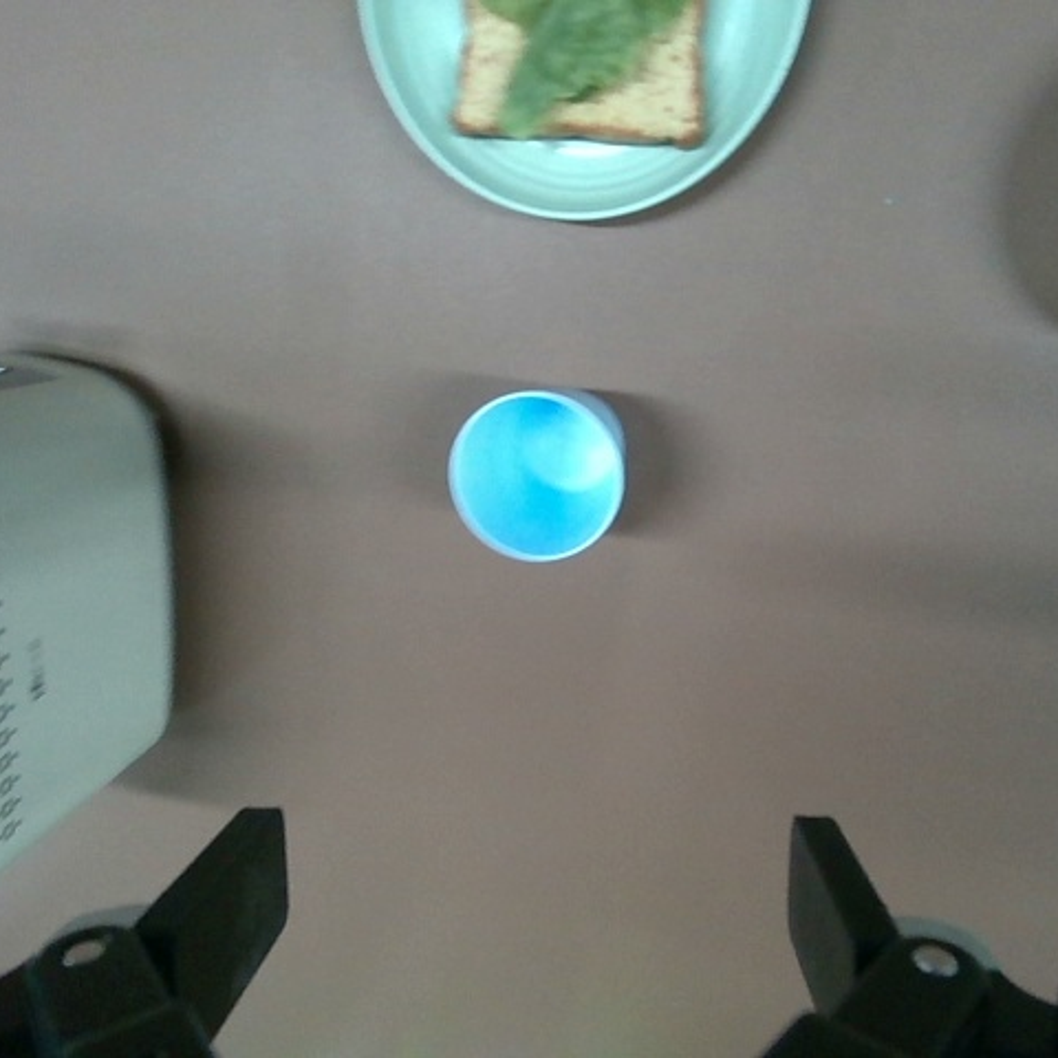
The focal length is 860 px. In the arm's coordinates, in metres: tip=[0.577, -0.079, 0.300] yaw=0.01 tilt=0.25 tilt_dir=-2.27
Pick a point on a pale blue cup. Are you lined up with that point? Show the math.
Pale blue cup: pixel (538, 452)
Where the gripper would land: (666, 499)
Gap right in the image ≈ -0.067 m
Gap up in the image ≈ 0.026 m
Image right, in the arm's axes = (cos(yaw), sin(yaw)) = (cos(0.01), sin(0.01)) = (1.000, 0.010)
Image up, in the arm's axes = (-sin(yaw), cos(yaw)) = (-0.010, 1.000)
Move = gap right × image right + gap up × image up = -0.067 × (1.000, 0.010) + 0.026 × (-0.010, 1.000) = (-0.067, 0.025) m
New position = tip + move = (0.577, -0.079) + (-0.067, 0.025) = (0.510, -0.054) m
Distance to move = √((-0.067)² + 0.025²) = 0.072 m
Lined up (within 0.02 m)? 0.072 ≥ 0.02, so no
